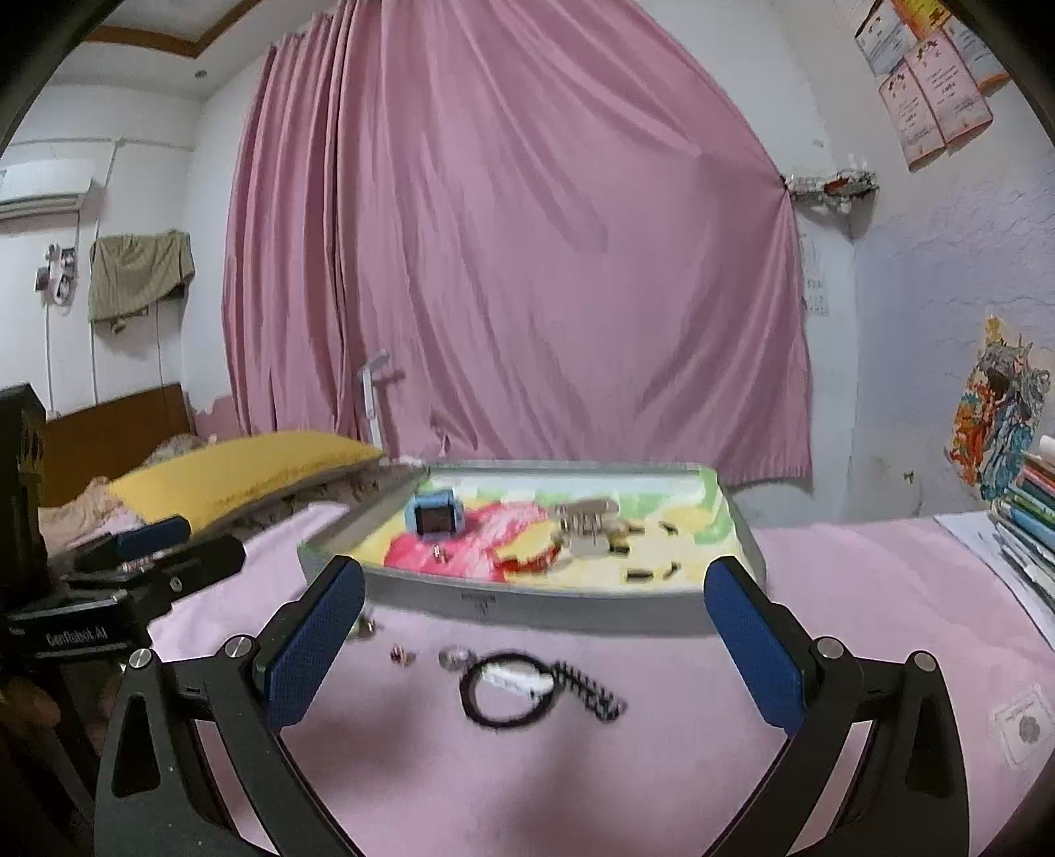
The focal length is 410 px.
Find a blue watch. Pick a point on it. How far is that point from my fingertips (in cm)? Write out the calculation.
Where the fingertips would meet: at (533, 557), depth ≈ 12.9 cm
Blue watch: at (434, 516), depth ≈ 36.1 cm
Ahead = object depth - fingertip depth = 36.1 - 12.9 = 23.2 cm
Right of the fingertips ≈ -8.9 cm
Down from the fingertips ≈ 2.8 cm
Distance = √(ahead² + right² + down²) = √(23.2² + (-8.9)² + 2.8²) = 25.0 cm
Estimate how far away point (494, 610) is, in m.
0.246
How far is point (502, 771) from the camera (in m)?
0.146
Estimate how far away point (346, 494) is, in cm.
86.0
